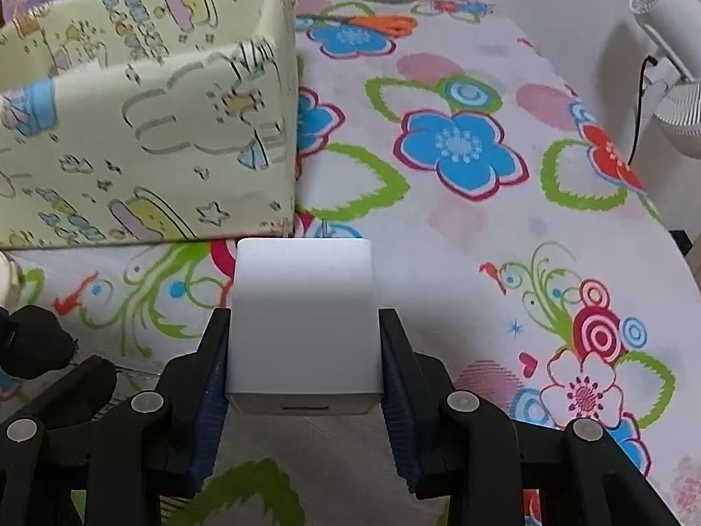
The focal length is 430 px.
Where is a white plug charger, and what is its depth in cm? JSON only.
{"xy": [304, 328], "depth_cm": 10.3}
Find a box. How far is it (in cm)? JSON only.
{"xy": [114, 156], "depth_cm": 15.6}
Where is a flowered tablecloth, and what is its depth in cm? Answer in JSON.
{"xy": [480, 225], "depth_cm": 19.8}
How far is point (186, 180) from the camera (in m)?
0.17
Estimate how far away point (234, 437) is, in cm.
14.0
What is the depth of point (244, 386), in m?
0.10
